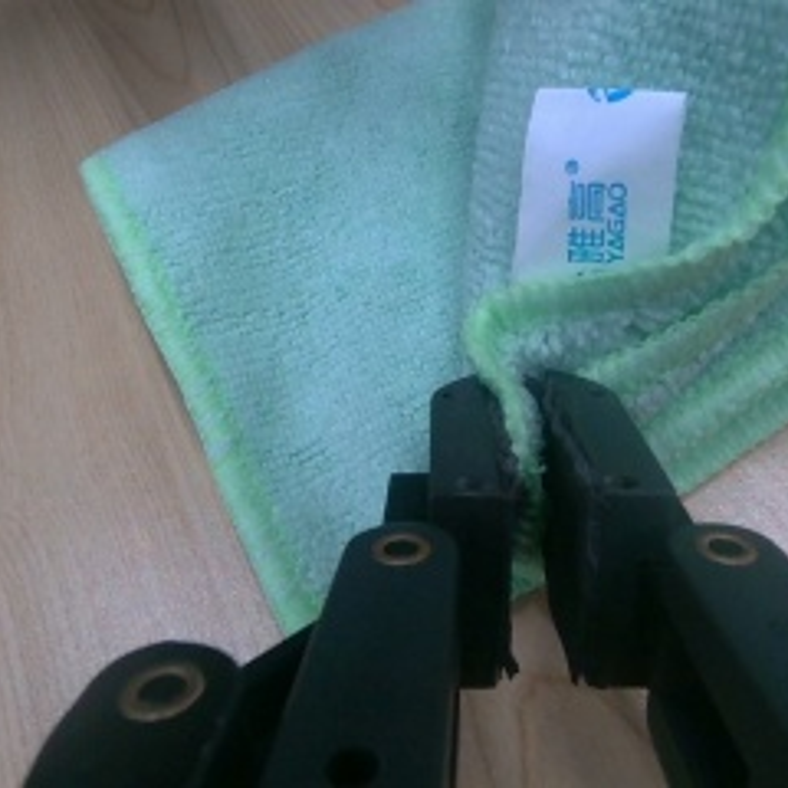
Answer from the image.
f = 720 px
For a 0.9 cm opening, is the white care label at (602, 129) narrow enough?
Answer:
No
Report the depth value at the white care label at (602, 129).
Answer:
Approx. 8.9 cm
